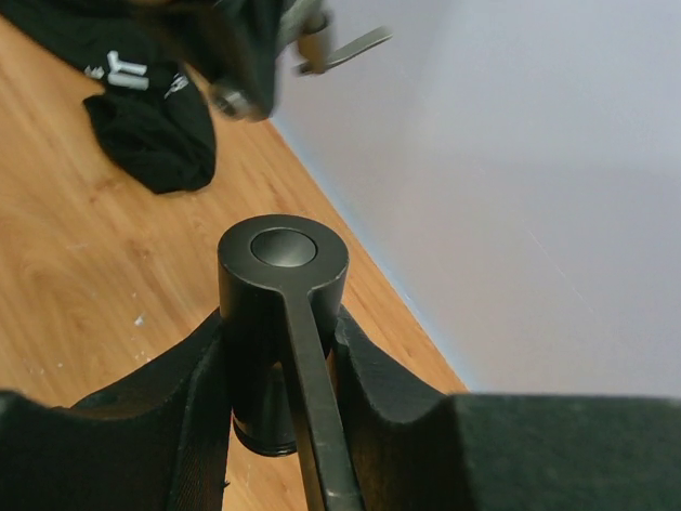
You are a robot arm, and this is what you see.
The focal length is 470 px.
Depth comparison between the spot at x=152, y=274 and the spot at x=518, y=250: which is farther? Answer in JSON.
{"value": "spot at x=518, y=250"}

what is the distance from camera to the spot at x=456, y=385 minus the distance to the spot at x=187, y=353
(in cm) Answer in JSON.
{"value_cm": 70}

Quick one: depth of the spot at x=56, y=306? (in cm) Answer in JSON.
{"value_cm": 38}

I'm wondering how far the spot at x=609, y=146 is from the spot at x=308, y=193. (in cm) Answer in JSON.
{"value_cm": 45}

Camera distance of the spot at x=308, y=193? (in cm) Answer in JSON.
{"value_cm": 81}

